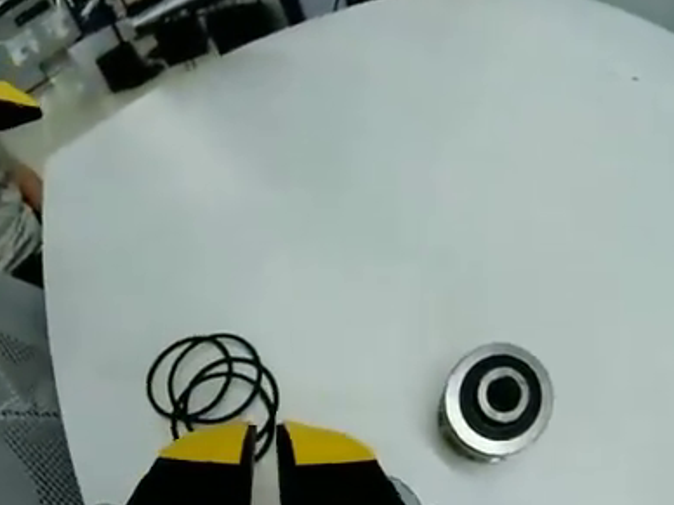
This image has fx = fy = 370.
distance from camera to pixel 492,110? Reply in plain English.
Answer:
Around 25.9 centimetres.
What is the depth value of pixel 204,462? Reply in plain English.
Answer:
It's about 7.7 centimetres away.
How far away does pixel 436,16 sit from the point where this was shot? Reply in plain English.
Answer:
It's about 45.5 centimetres away.
Checking: how far is pixel 242,68 from my camera right now? Reply in plain English.
Answer:
The depth is 40.8 centimetres.
What's the distance from my viewpoint to pixel 367,143? Reply in plain English.
Answer:
Depth: 24.9 centimetres.
Pixel 218,222 is how far from the camera? Reply in plain English.
Answer:
Pixel 218,222 sits about 21.7 centimetres away.
